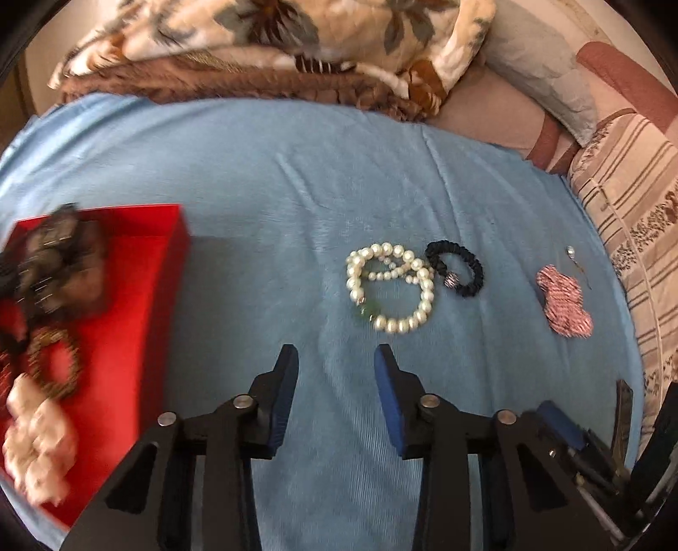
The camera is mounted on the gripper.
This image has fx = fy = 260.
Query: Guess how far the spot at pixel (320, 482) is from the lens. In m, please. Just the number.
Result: 0.121
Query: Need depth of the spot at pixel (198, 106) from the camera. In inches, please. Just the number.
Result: 10.4
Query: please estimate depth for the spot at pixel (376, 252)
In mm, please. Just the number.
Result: 193
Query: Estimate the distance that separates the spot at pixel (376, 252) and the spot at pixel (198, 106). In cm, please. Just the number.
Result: 32.7
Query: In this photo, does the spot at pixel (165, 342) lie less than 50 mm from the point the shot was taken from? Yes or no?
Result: no
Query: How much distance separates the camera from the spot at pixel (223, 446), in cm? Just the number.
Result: 5.6
